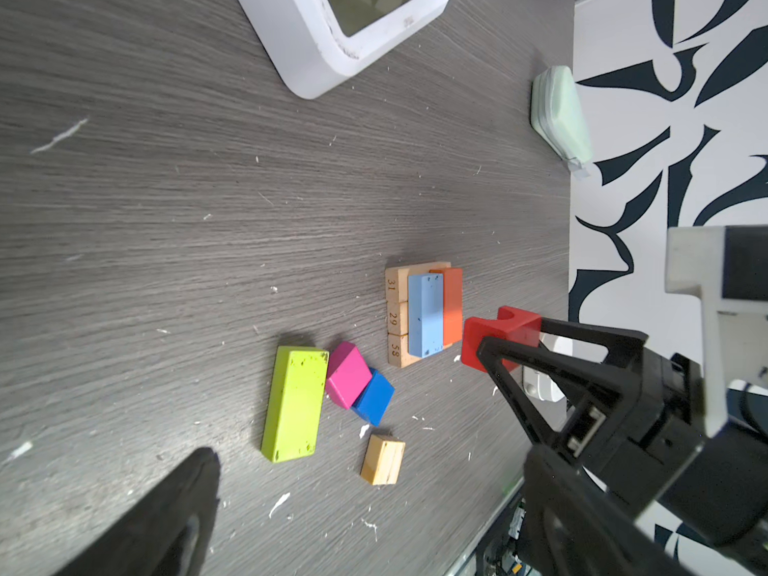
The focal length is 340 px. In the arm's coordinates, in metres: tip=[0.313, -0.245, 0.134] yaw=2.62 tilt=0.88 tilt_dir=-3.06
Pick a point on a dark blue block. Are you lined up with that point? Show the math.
Dark blue block: at (370, 406)
Going straight down, the gripper lands at: (202, 375)
Gap right in the image ≈ 0.113 m
Gap up in the image ≈ -0.042 m
Image right, in the arm's axes = (cos(yaw), sin(yaw)) = (cos(2.62), sin(2.62)) = (-0.867, 0.498)
Image up, in the arm's axes = (-sin(yaw), cos(yaw)) = (-0.498, -0.867)
Move = gap right × image right + gap up × image up = 0.113 × (-0.867, 0.498) + (-0.042) × (-0.498, -0.867) = (-0.077, 0.093) m
Goal = tip + move = (0.313, -0.245) + (-0.077, 0.093) = (0.236, -0.152) m
Distance to move = √((-0.077)² + 0.093²) = 0.121 m
Lined up (within 0.02 m)? 0.121 ≥ 0.02, so no
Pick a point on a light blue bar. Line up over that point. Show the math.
Light blue bar: at (428, 282)
Going straight down, the gripper lands at: (202, 375)
Gap right in the image ≈ 0.160 m
Gap up in the image ≈ 0.041 m
Image right, in the arm's axes = (cos(yaw), sin(yaw)) = (cos(2.62), sin(2.62)) = (-0.867, 0.498)
Image up, in the arm's axes = (-sin(yaw), cos(yaw)) = (-0.498, -0.867)
Move = gap right × image right + gap up × image up = 0.160 × (-0.867, 0.498) + 0.041 × (-0.498, -0.867) = (-0.159, 0.044) m
Goal = tip + move = (0.313, -0.245) + (-0.159, 0.044) = (0.154, -0.201) m
Distance to move = √((-0.159)² + 0.044²) = 0.165 m
Lined up before the move (within 0.02 m)? 0.165 ≥ 0.02, so no
